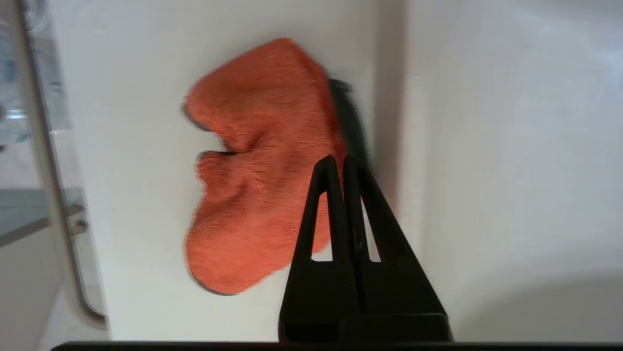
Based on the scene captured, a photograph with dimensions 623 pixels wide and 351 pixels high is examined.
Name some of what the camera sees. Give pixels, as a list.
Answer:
- orange-red towel [253, 166]

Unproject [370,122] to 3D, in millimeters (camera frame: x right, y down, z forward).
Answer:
(42, -40, 224)

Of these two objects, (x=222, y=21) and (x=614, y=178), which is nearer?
(x=222, y=21)

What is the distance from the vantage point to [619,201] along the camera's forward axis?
307 mm

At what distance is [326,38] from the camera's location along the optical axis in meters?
0.212

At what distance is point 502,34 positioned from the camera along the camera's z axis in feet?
0.834

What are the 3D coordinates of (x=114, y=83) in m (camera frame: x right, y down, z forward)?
(-0.137, -0.067, 0.218)

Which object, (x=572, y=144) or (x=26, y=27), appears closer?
(x=26, y=27)

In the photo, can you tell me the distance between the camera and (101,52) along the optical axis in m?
0.213

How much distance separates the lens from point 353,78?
21.6 centimetres

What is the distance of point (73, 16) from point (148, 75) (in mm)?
60

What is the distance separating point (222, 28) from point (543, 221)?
1.055ft

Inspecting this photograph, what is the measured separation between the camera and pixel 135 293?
0.837 feet

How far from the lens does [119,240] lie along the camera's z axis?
0.245 meters

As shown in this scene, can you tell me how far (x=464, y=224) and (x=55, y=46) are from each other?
343mm

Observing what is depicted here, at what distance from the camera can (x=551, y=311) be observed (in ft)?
0.994

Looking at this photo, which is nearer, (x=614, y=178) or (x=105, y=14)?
(x=105, y=14)

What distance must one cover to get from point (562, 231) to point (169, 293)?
0.359 m
